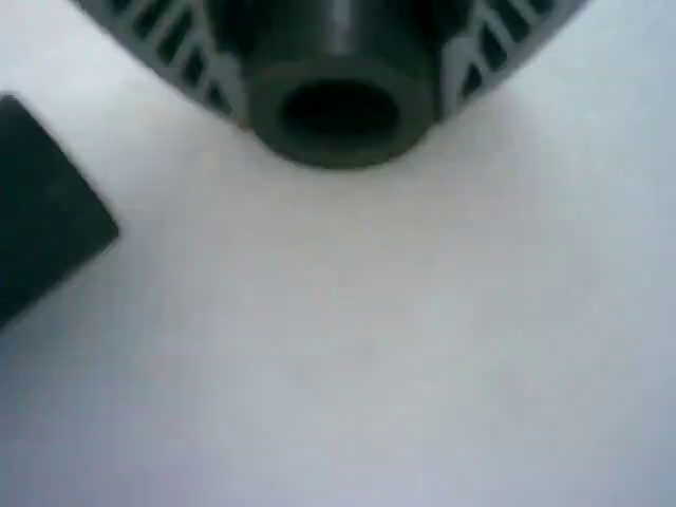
camera to the black sleeve seen at (339, 107) distance pls
0.096 meters
Compute the depth of the spot at (369, 119) in camera coordinates.
0.095 meters
The black sleeve seen at (339, 107) to the spot at (369, 119), how far?
0.007 meters
